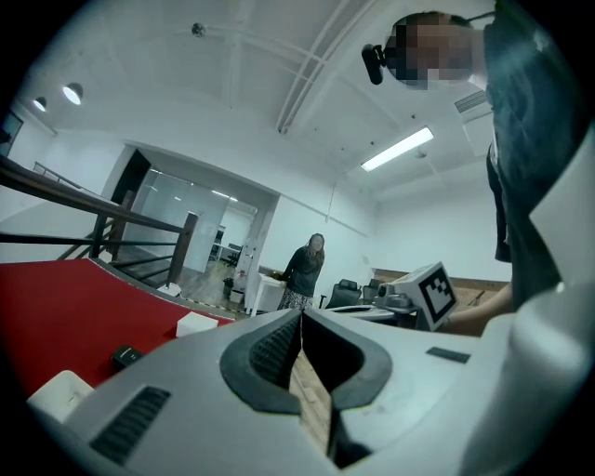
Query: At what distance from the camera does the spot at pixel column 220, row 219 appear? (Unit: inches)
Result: 154.2 inches
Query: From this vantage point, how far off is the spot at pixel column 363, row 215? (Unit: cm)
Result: 335.3 centimeters
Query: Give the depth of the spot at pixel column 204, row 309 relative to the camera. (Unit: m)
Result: 1.774 meters
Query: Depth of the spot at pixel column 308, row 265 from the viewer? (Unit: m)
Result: 1.843 meters
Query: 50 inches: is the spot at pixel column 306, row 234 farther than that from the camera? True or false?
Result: True
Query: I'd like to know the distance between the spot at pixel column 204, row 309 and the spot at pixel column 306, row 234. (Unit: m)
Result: 2.191 meters
